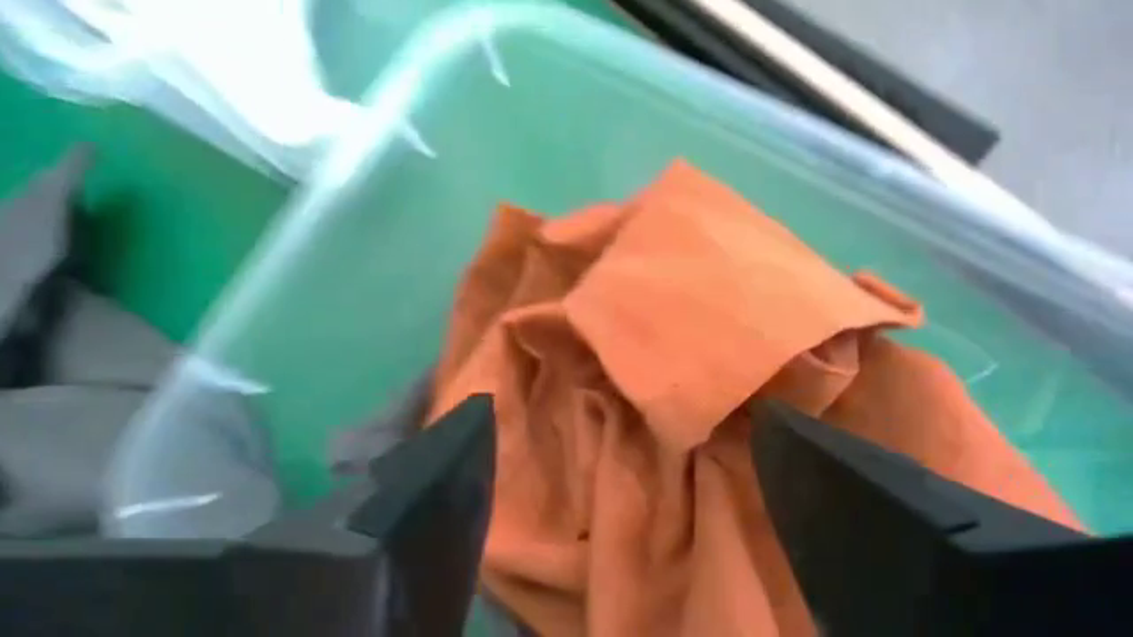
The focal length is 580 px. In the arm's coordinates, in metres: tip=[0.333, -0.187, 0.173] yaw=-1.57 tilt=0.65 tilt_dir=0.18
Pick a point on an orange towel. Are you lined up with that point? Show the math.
Orange towel: at (709, 379)
Where the gripper would land if it went straight down: (637, 439)
Error right in the picture ≈ 0.017 m
Error up in the picture ≈ 0.011 m
Picture right, in the arm's axes = (cos(yaw), sin(yaw)) = (cos(-1.57), sin(-1.57)) = (0.001, -1.000)
Picture up, in the arm's axes = (-sin(yaw), cos(yaw)) = (1.000, 0.001)
Move = error right × picture right + error up × picture up = 0.017 × (0.001, -1.000) + 0.011 × (1.000, 0.001) = (0.011, -0.017) m
New position = tip + move = (0.333, -0.187) + (0.011, -0.017) = (0.344, -0.204) m
Distance to move = √(0.011² + (-0.017)²) = 0.02025 m
Lined up (within 0.02 m)? 0.02025 ≥ 0.02, so no
